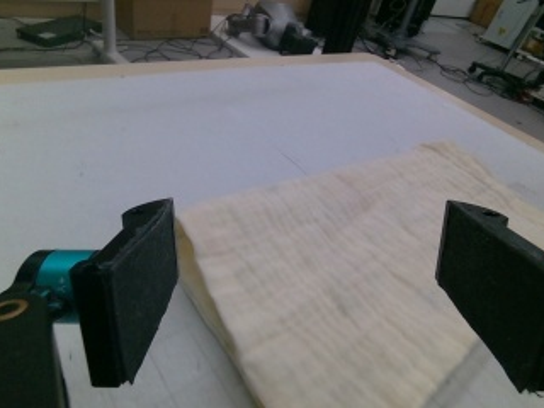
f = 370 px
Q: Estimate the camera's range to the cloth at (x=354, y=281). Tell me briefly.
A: Close to 211 millimeters.
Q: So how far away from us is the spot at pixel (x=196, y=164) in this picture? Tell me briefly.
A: Looks like 271 millimeters.
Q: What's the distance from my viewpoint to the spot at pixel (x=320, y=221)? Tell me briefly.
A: Maybe 233 millimeters.
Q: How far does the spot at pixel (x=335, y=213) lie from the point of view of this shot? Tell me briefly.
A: The spot at pixel (x=335, y=213) sits about 243 millimeters away.
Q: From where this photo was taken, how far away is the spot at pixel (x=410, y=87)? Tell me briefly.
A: 523 millimeters or so.
